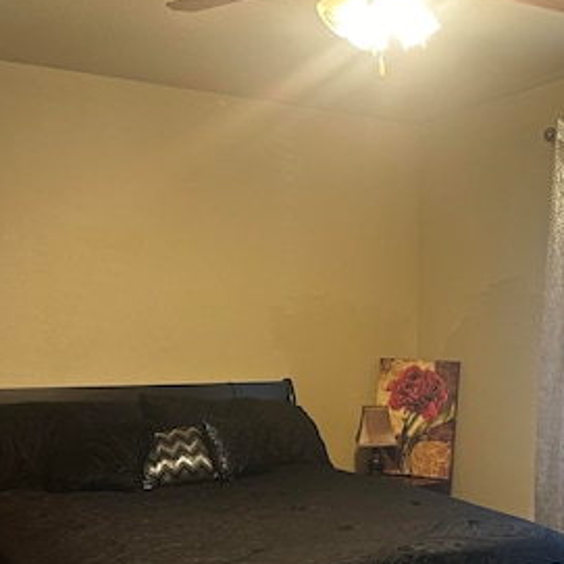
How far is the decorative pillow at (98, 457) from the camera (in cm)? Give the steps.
Edge pixels: (50, 457), (147, 457)
Real size: about 36.4 cm
Size in the image = 147 - 50 = 97 px
Focal length: about 940 px
Depth = focal length * real size / size in the image = 940 * 36.4 / 97 = 352.7 cm
